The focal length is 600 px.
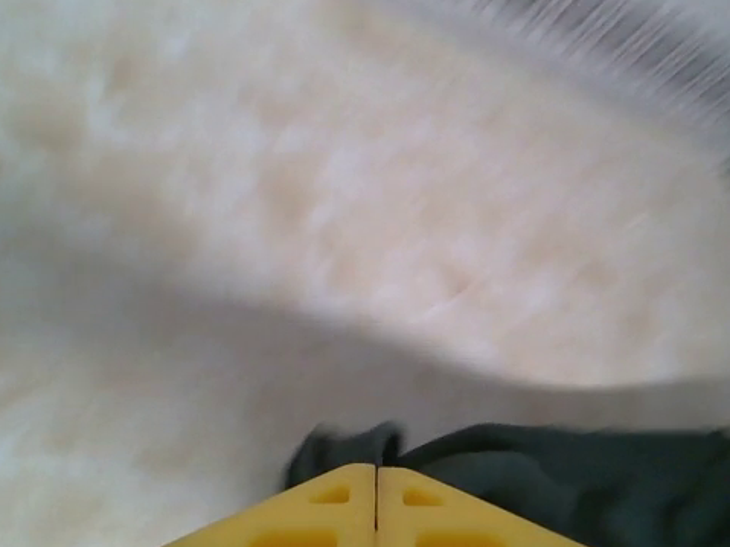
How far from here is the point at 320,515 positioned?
74mm

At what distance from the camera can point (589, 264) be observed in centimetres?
49.8

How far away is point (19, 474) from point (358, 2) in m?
0.411

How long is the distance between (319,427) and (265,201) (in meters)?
0.134

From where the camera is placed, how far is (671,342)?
513 mm

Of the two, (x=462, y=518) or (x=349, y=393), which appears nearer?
(x=462, y=518)

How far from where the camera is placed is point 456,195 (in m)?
0.447

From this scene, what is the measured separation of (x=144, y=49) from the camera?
0.356 meters

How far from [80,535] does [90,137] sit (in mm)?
195

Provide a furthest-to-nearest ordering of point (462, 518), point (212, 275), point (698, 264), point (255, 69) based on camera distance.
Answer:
point (698, 264)
point (255, 69)
point (212, 275)
point (462, 518)

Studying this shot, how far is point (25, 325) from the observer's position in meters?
0.262

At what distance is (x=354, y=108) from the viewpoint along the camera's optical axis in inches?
16.88

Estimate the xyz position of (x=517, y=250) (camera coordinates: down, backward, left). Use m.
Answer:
(-0.017, -0.456, -0.116)

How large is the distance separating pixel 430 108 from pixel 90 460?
1.144 feet

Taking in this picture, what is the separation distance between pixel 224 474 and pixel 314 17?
1.095 ft

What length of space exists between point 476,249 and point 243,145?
179 mm

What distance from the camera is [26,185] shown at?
11.31 inches

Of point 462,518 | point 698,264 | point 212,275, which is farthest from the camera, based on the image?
point 698,264

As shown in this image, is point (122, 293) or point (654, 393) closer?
point (122, 293)

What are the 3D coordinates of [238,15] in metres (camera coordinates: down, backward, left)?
(-0.176, -0.410, 0.086)

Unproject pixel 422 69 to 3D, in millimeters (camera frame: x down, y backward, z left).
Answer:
(-168, -493, -48)

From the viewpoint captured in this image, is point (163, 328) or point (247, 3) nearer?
point (163, 328)

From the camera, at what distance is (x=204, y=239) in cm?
32.4
